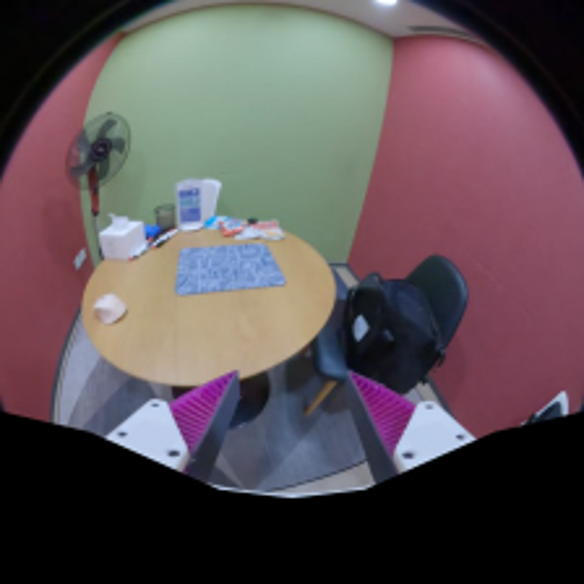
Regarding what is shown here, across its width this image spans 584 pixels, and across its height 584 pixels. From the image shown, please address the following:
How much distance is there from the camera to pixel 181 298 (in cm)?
51.8

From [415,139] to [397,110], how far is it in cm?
35.2

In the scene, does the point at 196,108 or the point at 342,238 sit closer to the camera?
the point at 196,108

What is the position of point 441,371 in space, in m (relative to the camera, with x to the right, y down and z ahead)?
(0.981, 0.527, 1.190)

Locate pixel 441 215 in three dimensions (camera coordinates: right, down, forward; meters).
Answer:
(0.920, -0.469, 1.124)

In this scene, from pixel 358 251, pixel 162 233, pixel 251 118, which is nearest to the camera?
pixel 162 233

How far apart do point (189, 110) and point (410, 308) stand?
170.7cm

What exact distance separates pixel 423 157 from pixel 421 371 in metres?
1.361

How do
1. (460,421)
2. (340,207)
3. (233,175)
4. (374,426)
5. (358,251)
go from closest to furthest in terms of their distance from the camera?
(374,426) < (460,421) < (233,175) < (340,207) < (358,251)

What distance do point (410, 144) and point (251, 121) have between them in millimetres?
1126

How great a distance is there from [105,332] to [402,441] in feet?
1.863

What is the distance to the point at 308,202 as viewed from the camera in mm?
1731

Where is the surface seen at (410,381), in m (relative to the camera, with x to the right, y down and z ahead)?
(0.377, 0.289, 0.616)

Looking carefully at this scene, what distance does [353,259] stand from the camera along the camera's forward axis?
6.911 feet

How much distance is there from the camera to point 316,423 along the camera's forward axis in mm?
1023

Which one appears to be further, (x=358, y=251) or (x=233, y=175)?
(x=358, y=251)

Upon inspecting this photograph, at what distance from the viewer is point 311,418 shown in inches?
41.15

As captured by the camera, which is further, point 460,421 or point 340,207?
point 340,207

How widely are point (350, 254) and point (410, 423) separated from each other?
7.097 feet

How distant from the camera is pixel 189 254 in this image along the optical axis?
2.223 feet

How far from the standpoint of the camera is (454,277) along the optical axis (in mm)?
732

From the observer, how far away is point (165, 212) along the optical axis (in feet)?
2.424

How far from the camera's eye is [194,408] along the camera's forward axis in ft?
0.331
